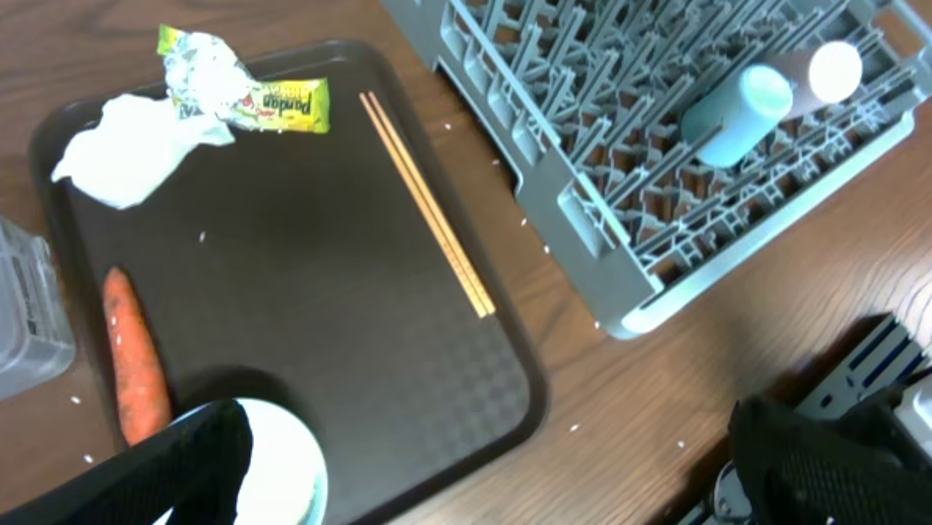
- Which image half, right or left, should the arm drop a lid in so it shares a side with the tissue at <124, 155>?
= left
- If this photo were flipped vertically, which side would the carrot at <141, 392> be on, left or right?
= left
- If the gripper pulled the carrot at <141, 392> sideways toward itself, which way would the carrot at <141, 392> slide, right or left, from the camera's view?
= right
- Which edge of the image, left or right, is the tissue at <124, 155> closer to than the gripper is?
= left
